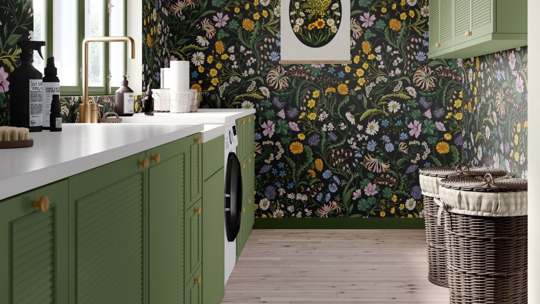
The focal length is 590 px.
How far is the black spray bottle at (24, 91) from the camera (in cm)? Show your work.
Opposite edges: (32, 40), (29, 131)
Real span ~ 30.9 cm
Span in the image = sqrt((32 - 29)**2 + (131 - 40)**2) = 91 px
Distance from the camera = focal length * real span / span in the image = 590 * 30.9 / 91 = 200.3 cm
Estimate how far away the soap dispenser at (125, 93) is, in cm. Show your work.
Opposite edges: (124, 75), (124, 116)
Real span ~ 22.8 cm
Span in the image = 116 - 75 = 41 px
Distance from the camera = focal length * real span / span in the image = 590 * 22.8 / 41 = 328.1 cm
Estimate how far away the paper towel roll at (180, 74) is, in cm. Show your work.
Opposite edges: (179, 60), (180, 92)
Real span ~ 21.1 cm
Span in the image = sqrt((180 - 179)**2 + (92 - 60)**2) = 32 px
Distance from the camera = focal length * real span / span in the image = 590 * 21.1 / 32 = 389.0 cm
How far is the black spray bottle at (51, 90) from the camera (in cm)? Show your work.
Opposite edges: (49, 56), (49, 128)
Real span ~ 25.5 cm
Span in the image = 128 - 56 = 72 px
Distance from the camera = focal length * real span / span in the image = 590 * 25.5 / 72 = 209.0 cm
